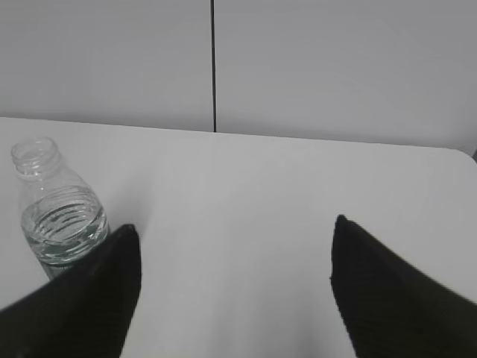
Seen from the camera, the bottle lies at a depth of 28.2 cm.
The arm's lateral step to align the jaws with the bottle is 13.0 cm left.
